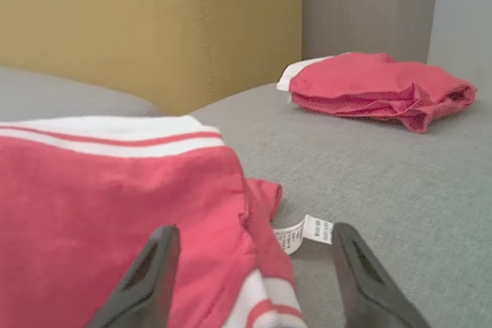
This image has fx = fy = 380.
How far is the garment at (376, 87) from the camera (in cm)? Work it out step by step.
True span ≈ 18.1 cm
Endpoints: (285, 69), (468, 106)
Span in the image = √((468 - 285)² + (106 - 69)²) = 187 px
Depth = focal length · true span / span in the image = 380 · 18.1 / 187 = 36.8 cm
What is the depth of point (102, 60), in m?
0.749
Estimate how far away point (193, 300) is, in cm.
11.0
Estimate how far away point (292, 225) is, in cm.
22.0
